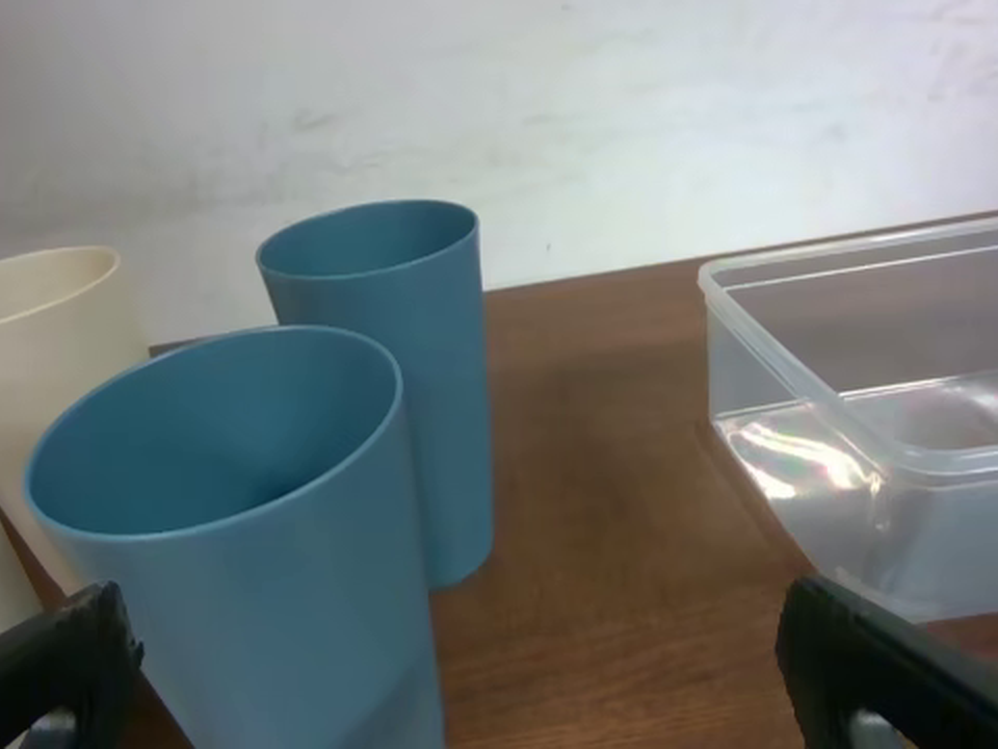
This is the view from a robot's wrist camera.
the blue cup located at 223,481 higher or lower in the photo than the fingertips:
Higher
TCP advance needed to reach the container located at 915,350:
29.7 centimeters
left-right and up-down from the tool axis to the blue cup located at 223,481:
Left by 8.1 centimeters, down by 6.1 centimeters
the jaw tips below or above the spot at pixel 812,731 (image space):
Above
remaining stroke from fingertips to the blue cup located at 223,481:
11.9 centimeters
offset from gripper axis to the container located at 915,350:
Right by 27.1 centimeters, down by 9.1 centimeters
